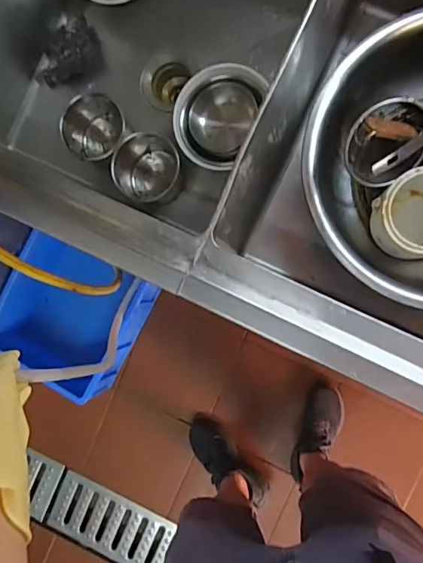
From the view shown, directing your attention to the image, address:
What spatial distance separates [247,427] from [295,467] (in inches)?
7.17

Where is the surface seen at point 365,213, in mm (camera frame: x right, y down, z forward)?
(271, -118, 809)

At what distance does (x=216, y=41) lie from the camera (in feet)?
2.963

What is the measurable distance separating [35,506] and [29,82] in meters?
1.258

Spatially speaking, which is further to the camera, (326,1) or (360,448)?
(360,448)

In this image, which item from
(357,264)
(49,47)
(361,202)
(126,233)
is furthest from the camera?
(49,47)

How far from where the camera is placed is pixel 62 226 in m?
0.598

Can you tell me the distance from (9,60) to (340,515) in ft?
3.378

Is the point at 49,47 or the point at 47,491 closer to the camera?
the point at 49,47

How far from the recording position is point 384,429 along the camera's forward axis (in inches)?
52.51

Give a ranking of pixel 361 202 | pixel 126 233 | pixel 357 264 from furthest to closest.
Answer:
pixel 361 202 > pixel 357 264 > pixel 126 233

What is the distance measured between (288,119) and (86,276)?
35.52 inches

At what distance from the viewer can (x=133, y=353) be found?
1.441 m

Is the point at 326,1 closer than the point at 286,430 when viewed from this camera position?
Yes

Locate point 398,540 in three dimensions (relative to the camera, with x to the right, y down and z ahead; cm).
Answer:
(25.5, 35.5, 61.0)

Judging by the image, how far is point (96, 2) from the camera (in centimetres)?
88.6

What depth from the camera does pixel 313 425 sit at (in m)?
1.254

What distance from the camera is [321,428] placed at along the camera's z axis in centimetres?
125.2

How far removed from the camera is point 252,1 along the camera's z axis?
848 mm

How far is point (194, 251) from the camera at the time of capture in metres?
0.581

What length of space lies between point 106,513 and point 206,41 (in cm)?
135.5

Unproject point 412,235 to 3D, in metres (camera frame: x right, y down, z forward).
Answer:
(0.344, -0.078, 0.784)

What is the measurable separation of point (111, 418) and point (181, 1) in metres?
1.148
